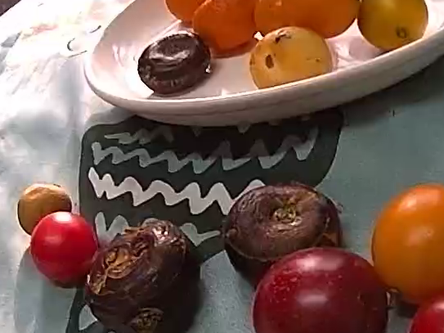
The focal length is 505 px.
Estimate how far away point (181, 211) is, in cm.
22.0
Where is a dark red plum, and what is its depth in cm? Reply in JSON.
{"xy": [321, 312], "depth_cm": 13.1}
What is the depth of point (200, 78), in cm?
27.6
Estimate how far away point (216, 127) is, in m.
0.253
